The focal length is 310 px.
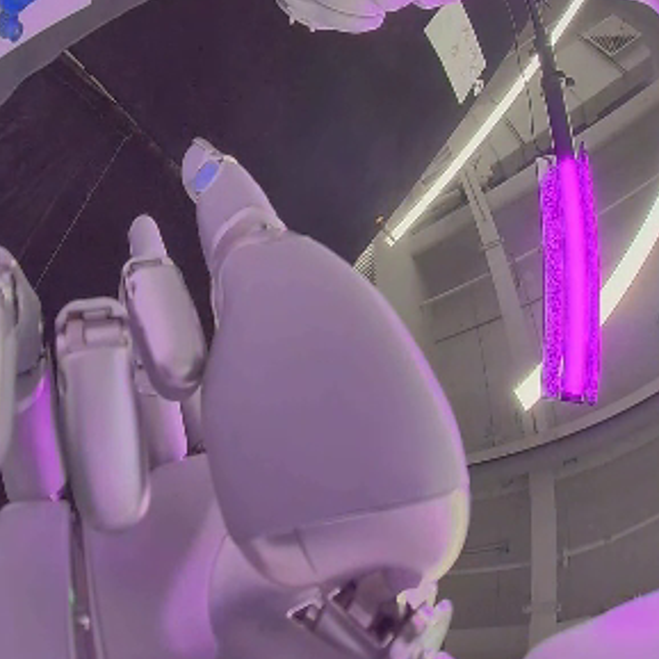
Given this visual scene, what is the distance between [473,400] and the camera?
2.82 meters

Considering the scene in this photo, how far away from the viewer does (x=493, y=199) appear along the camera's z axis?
2.96m

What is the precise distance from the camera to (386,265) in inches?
110.49

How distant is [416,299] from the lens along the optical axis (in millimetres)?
3154

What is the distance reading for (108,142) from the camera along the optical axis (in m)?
0.65

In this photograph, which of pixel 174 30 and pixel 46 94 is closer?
pixel 46 94

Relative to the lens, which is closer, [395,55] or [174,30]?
[174,30]

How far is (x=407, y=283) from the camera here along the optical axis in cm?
304.8

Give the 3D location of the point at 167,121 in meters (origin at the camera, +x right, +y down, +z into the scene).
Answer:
(-0.490, -0.525, 0.780)

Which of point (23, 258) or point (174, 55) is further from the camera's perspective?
point (174, 55)

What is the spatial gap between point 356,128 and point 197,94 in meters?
0.58

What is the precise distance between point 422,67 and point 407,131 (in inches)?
8.45

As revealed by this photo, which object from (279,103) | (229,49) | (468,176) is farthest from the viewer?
(468,176)

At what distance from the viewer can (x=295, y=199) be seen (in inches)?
42.83

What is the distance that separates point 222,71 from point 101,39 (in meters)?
0.40

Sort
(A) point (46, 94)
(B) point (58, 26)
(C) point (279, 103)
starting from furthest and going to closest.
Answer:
(C) point (279, 103) → (A) point (46, 94) → (B) point (58, 26)

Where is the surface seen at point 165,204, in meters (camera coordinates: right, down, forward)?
(-0.507, -0.313, 0.834)

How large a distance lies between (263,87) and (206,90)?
7.40 inches

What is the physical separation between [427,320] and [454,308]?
0.974 feet

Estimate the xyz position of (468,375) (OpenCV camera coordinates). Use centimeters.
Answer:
(133.2, 36.7, 289.0)

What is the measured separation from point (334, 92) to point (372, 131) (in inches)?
7.83

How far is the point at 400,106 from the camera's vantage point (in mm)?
1062

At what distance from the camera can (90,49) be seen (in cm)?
55.3
